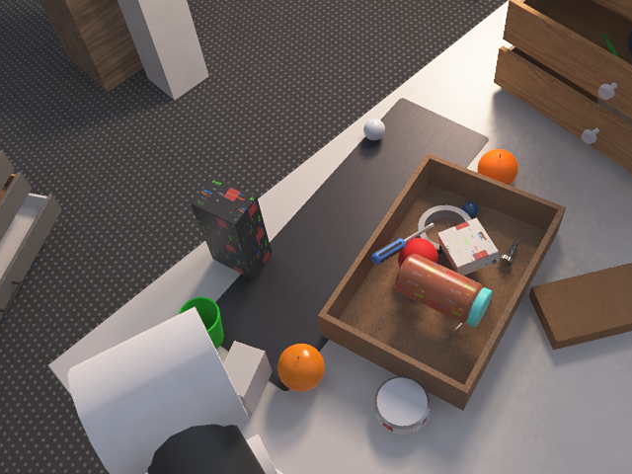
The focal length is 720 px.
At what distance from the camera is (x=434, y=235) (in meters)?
1.302

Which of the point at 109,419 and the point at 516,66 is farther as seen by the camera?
the point at 516,66

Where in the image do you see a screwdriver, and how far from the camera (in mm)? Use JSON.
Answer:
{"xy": [395, 247], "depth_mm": 1197}

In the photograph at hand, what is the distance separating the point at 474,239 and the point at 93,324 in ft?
4.687

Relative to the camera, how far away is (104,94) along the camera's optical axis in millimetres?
2788

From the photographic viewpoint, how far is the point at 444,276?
1131mm

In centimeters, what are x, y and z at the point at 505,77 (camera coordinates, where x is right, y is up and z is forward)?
(37.7, 31.8, 143.9)

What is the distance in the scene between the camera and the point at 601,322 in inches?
45.36

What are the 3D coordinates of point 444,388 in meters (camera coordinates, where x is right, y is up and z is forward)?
(0.196, -0.231, 1.097)

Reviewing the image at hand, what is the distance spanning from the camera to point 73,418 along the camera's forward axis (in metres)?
2.066

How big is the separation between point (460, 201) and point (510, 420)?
0.415 m

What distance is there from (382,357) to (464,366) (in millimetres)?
136

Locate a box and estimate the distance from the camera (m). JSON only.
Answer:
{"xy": [248, 373], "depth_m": 1.102}

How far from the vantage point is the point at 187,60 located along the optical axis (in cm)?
265.2

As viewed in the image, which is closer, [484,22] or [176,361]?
[176,361]

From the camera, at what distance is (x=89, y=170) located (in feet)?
8.465

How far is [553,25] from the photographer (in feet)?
4.152

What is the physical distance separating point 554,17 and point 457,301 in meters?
0.650

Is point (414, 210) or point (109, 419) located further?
point (414, 210)
